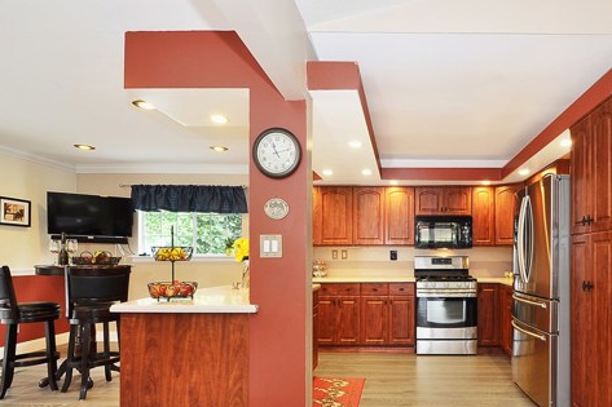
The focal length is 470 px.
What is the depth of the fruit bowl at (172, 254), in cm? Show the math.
Edge pixels: (152, 253), (193, 253)
Actual span: about 28.4 cm
Apparent span = 193 - 152 = 41 px
Depth = focal length * actual span / apparent span = 470 * 28.4 / 41 = 325.6 cm
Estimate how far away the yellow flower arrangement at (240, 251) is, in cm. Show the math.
Edge pixels: (240, 237), (241, 262)
Actual span: about 19.3 cm
Apparent span = sqrt((241 - 240)^2 + (262 - 237)^2) = 25 px
Depth = focal length * actual span / apparent span = 470 * 19.3 / 25 = 362.8 cm
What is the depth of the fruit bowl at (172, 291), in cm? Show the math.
Edge pixels: (148, 291), (197, 288)
Actual span: about 30.3 cm
Apparent span = sqrt((197 - 148)^2 + (291 - 288)^2) = 49 px
Depth = focal length * actual span / apparent span = 470 * 30.3 / 49 = 290.6 cm
